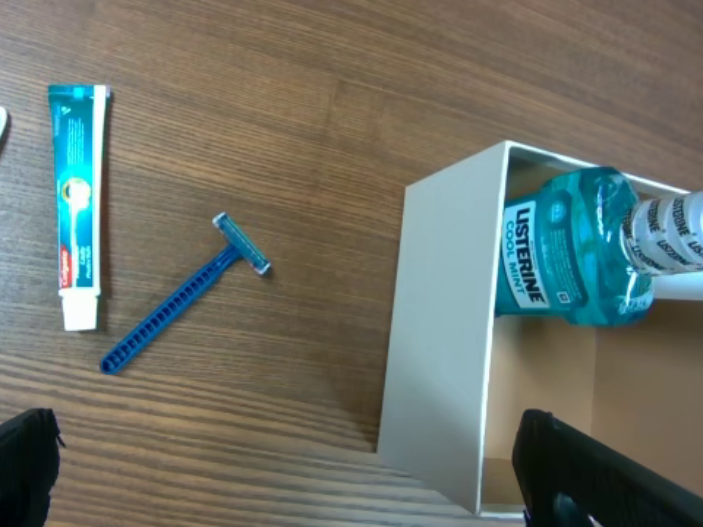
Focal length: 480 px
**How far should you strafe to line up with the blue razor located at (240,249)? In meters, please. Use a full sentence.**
For the fingers to line up with the blue razor located at (240,249), the hand should shift 0.029 meters to the left.

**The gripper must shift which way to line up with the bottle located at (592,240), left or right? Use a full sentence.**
To reach the bottle located at (592,240), the hand has to go right.

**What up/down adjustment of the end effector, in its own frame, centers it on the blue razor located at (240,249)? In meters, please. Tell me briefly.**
Go 0.046 meters down.

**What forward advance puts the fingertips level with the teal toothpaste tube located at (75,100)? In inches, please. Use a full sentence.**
Looking down the gripper's axis, the fingertips are behind the teal toothpaste tube located at (75,100) by 8.5 inches.

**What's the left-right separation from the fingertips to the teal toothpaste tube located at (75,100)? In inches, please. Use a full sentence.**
With respect to the gripper tips, the lateral displacement of the teal toothpaste tube located at (75,100) is 4.9 inches to the left.

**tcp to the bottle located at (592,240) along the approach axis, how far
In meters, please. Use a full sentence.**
Along the tool axis, the bottle located at (592,240) sits beyond the tool tip by 0.128 meters.

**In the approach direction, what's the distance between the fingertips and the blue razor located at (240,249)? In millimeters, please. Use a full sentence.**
The approach-axis offset between the TCP and the blue razor located at (240,249) is 192 millimeters.

